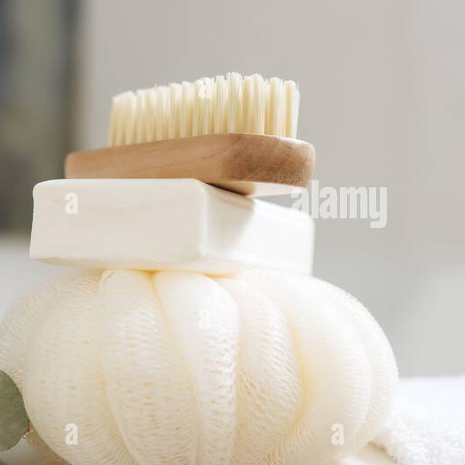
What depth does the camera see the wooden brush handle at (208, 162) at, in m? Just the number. 0.404
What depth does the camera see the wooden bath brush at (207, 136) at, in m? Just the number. 0.404
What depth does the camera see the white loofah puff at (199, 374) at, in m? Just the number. 0.375
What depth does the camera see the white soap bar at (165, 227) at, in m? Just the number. 0.394
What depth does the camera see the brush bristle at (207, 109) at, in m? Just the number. 0.442
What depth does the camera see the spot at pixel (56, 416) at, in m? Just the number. 0.382
